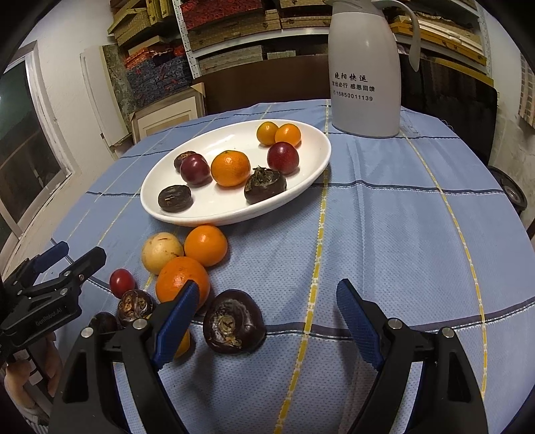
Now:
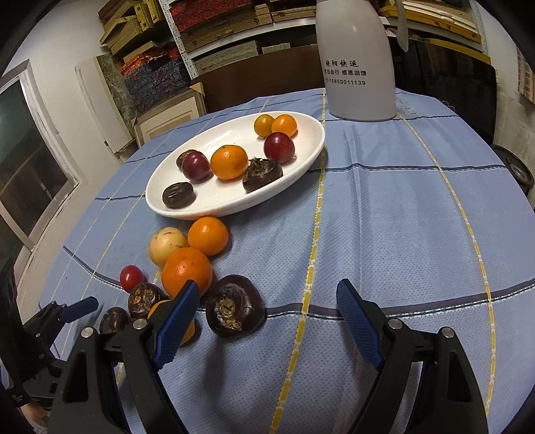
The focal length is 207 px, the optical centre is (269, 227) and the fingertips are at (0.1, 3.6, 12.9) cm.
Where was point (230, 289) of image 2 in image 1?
[230, 305]
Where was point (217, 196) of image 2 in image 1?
[216, 203]
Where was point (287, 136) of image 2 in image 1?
[292, 147]
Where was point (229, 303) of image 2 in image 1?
[229, 320]
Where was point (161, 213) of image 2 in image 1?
[156, 216]
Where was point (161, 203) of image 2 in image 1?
[156, 205]
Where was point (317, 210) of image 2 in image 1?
[320, 226]
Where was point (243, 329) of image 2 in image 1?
[243, 347]
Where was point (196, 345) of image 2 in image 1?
[190, 359]
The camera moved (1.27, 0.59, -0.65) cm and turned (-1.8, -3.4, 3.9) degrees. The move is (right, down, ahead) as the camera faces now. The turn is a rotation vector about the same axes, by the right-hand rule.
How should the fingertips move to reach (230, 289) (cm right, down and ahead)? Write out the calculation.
In image 1: (230, 305)
Lens distortion: small
Corrected for the turn = (230, 305) rotated by (1.8, 3.4, -3.9) degrees = (248, 299)
Parallax in x = 248 − 230 = 18 px
Pixels from centre = 248 − 269 = -21 px
Depth = (focal length × move right − pixels from centre × move ahead) / parallax = (207 × 1.27 − (-21) × (-0.65)) / 18 = (262.89 − 13.65) / 18 = 249.24 / 18 = 13.8 cm
Right of the camera ≈ -2.7 cm
Down from the camera ≈ 4.3 cm
Offset = (right, down, depth) − fingertips = (-2.7, 4.3, 13.8) − (0.1, 3.6, 12.9) = (-2.8, 0.7, 0.9) cm
Between the fingers? maybe
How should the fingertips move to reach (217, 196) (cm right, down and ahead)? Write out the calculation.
In image 1: (216, 203)
Lens distortion: small
Corrected for the turn = (216, 203) rotated by (1.8, 3.4, -3.9) degrees = (227, 200)
Parallax in x = 227 − 217 = 10 px
Pixels from centre = 227 − 269 = -42 px
Depth = (focal length × move right − pixels from centre × move ahead) / parallax = (207 × 1.27 − (-42) × (-0.65)) / 10 = (262.89 − 27.3) / 10 = 235.59 / 10 = 23.6 cm
Right of the camera ≈ -6.1 cm
Down from the camera ≈ -3.7 cm
Offset = (right, down, depth) − fingertips = (-6.1, -3.7, 23.6) − (0.1, 3.6, 12.9) = (-6.2, -7.3, 10.7) cm
Between the fingers? no
